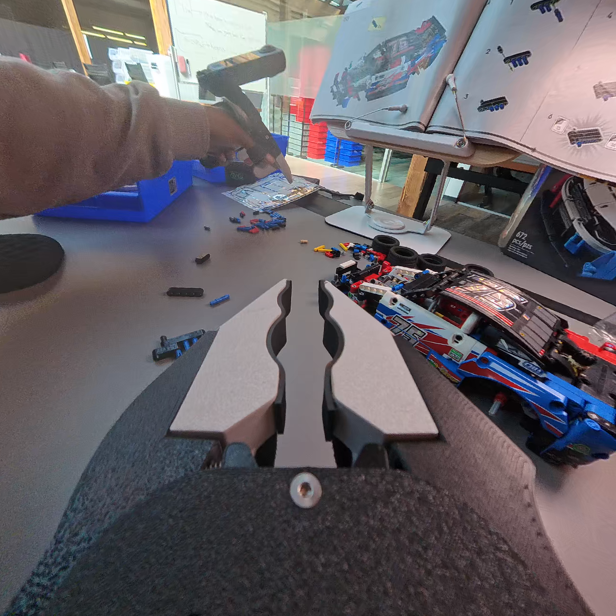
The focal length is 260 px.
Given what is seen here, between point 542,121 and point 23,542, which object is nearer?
point 23,542

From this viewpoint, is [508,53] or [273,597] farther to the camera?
[508,53]

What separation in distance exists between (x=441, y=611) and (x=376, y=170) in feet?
17.291

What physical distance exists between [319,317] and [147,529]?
255 millimetres

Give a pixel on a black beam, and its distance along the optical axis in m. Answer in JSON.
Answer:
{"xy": [185, 292], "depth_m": 0.300}

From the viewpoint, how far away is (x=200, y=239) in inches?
16.66

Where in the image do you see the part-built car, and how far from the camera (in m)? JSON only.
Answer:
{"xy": [468, 335], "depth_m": 0.219}

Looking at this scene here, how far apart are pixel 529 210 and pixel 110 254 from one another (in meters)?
0.653

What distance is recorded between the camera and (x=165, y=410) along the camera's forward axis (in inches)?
2.68

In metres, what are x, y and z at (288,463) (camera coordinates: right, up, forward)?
(-0.013, -0.103, 0.175)

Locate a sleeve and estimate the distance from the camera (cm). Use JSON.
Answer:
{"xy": [89, 136], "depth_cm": 28.4}

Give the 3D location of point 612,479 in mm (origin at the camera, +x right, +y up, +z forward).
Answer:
(213, -120, 186)

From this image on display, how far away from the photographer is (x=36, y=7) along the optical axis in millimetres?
4402

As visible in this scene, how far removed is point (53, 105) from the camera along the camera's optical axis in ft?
0.843

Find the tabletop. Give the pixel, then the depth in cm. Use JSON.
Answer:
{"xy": [96, 332], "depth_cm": 24.8}

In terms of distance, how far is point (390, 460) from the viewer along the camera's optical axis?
63mm

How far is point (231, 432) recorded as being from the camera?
0.208 ft

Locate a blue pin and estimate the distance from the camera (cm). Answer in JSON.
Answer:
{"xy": [219, 299], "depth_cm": 29.7}

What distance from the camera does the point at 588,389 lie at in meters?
0.187

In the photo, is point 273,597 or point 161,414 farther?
point 161,414

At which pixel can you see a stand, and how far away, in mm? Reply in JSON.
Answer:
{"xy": [394, 227], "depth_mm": 510}

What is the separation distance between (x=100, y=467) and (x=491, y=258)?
22.38 inches

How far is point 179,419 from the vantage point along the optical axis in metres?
0.066
